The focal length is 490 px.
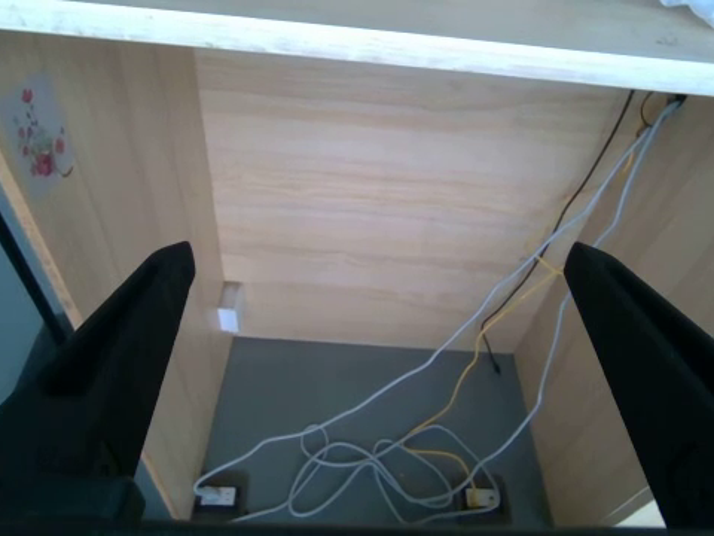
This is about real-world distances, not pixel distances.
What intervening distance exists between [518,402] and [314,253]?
2.066 ft

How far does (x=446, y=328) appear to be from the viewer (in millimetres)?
1280

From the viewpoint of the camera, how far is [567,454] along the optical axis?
1.05 m

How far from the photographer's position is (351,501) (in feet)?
3.52

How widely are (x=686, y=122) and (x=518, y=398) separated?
0.73 m

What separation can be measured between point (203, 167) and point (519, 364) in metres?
0.90

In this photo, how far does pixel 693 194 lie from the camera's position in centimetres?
76.0

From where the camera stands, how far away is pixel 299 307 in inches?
48.23

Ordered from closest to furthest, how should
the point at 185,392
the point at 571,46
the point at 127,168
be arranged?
the point at 571,46
the point at 127,168
the point at 185,392

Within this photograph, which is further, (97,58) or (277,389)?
(277,389)

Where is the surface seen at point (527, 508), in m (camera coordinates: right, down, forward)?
(0.372, 0.525, 1.096)

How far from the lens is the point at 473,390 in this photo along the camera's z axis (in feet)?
4.12

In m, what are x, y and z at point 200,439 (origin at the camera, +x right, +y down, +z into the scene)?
(-0.327, 0.361, 1.045)

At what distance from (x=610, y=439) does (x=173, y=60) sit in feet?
3.14

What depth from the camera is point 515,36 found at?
248 mm

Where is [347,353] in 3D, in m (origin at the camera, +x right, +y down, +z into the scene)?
(-0.023, 0.225, 1.305)

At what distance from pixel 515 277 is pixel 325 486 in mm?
623

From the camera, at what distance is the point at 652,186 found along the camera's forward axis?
0.85 metres

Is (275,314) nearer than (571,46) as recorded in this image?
No

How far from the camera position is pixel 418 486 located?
1101 mm

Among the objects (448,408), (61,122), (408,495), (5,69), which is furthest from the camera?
(448,408)

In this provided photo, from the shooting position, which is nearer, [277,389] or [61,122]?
[61,122]
